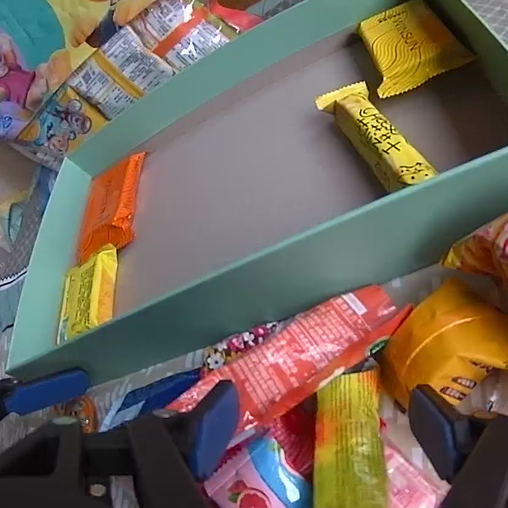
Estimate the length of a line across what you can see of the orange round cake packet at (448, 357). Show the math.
Physical size: about 5.7 cm
Endpoints: (398, 403), (500, 311)
Size in pixels = sqrt((500 - 398)^2 + (403 - 311)^2) = 137 px
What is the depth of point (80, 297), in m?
0.329
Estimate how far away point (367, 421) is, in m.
0.174
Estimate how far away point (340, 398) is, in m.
0.183
